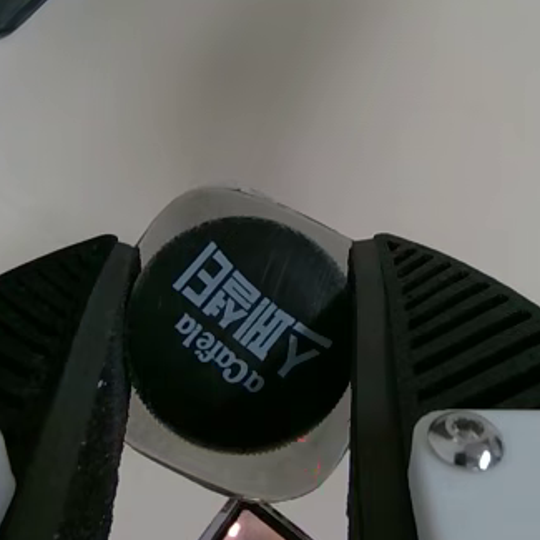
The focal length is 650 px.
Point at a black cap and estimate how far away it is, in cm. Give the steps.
Pixel: (241, 303)
Endpoints: (239, 218), (239, 451)
Size in pixels = 451 - 218 = 233 px
Real size ≈ 3.9 cm
Depth = focal length * real size / size in pixels = 650 * 3.9 / 233 = 10.9 cm
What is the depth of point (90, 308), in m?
0.101
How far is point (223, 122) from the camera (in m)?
0.339
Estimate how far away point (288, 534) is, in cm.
27.1
